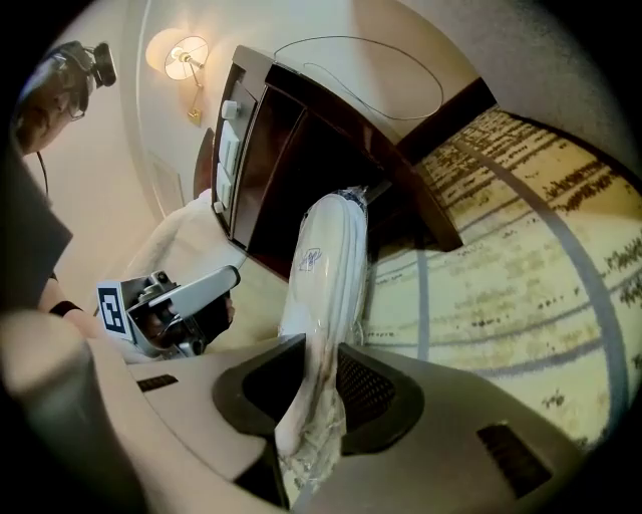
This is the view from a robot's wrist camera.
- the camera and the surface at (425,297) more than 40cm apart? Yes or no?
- no
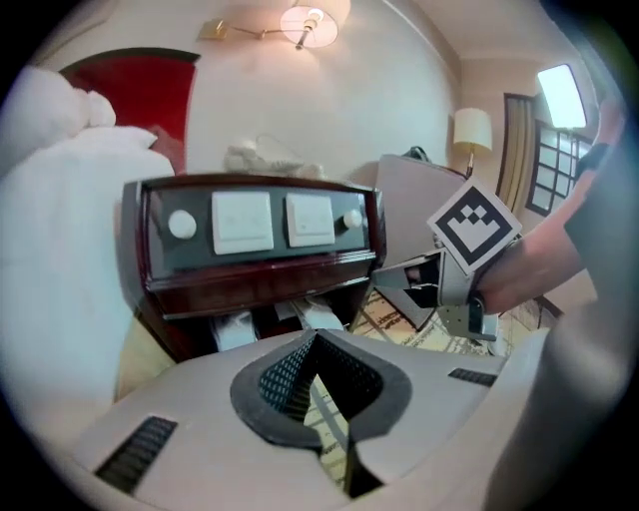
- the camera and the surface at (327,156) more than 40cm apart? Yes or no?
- yes
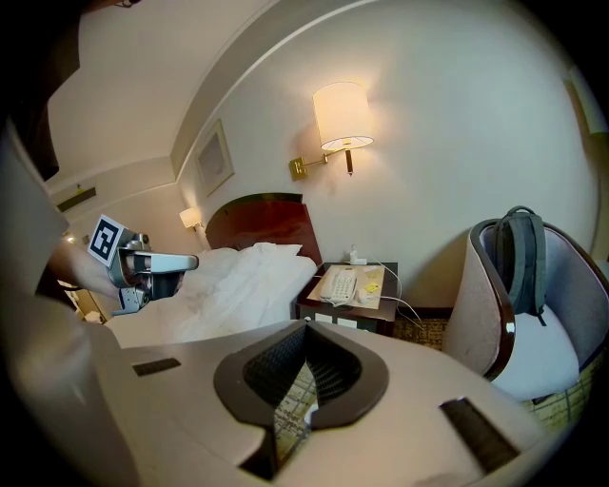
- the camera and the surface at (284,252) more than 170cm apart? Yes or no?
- no
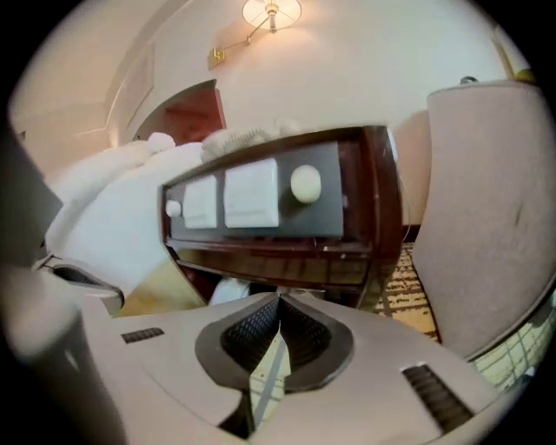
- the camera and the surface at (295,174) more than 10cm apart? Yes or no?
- yes
